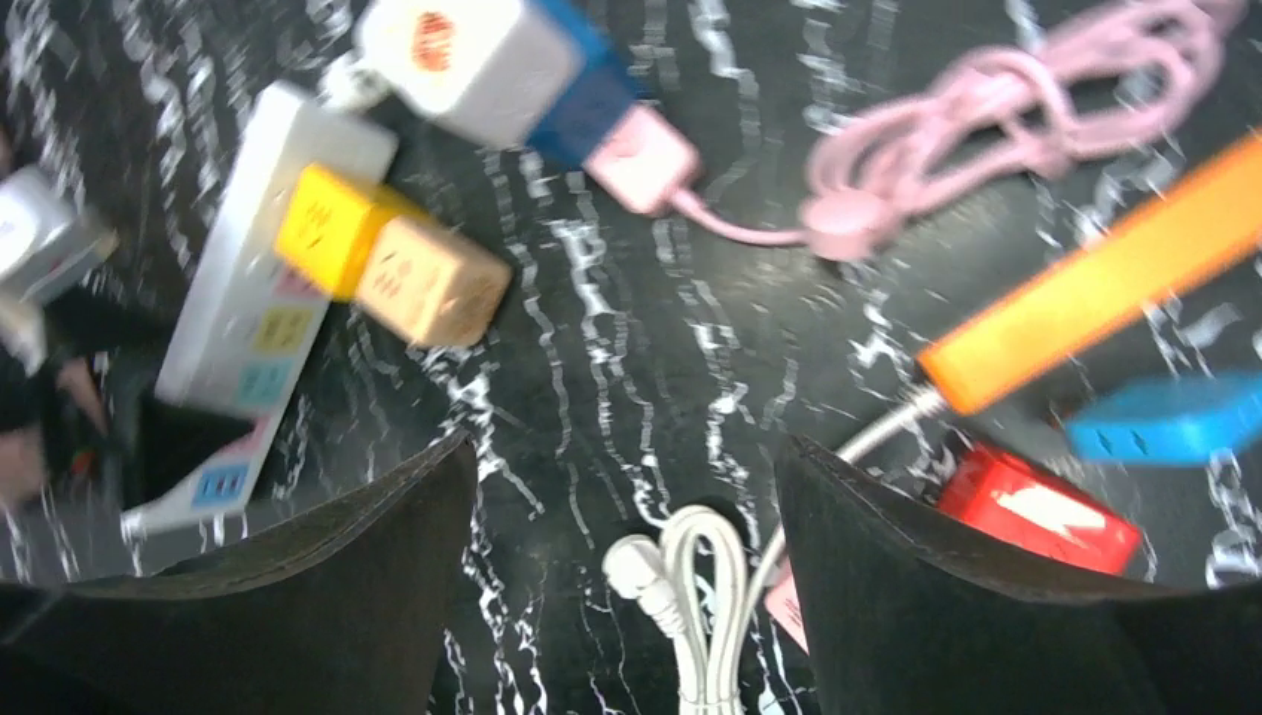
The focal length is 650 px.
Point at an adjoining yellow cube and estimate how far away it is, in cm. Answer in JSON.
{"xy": [340, 215], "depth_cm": 36.3}
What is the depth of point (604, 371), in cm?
38.7
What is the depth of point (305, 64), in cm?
44.8
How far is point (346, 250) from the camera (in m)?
0.36
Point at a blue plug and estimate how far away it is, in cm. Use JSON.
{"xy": [1167, 423], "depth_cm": 23.5}
